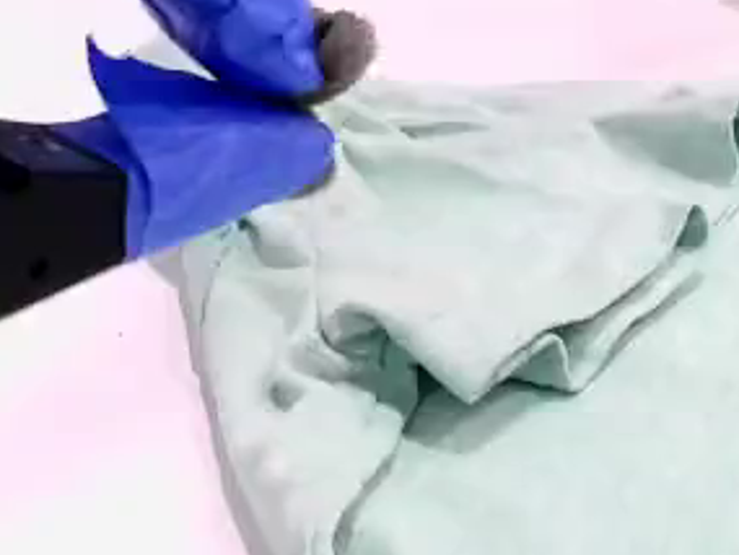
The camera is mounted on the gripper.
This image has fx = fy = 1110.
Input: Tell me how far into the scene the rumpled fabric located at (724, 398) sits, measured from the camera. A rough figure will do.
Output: Roughly 6 inches.
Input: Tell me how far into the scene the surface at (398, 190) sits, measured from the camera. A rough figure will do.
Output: Roughly 8 inches.
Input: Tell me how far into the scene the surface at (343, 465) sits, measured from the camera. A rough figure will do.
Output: Roughly 6 inches.
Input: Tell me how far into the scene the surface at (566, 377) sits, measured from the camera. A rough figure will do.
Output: Roughly 6 inches.
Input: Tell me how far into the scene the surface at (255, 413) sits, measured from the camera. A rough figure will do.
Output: Roughly 6 inches.
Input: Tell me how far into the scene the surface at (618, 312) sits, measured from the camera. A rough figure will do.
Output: Roughly 7 inches.
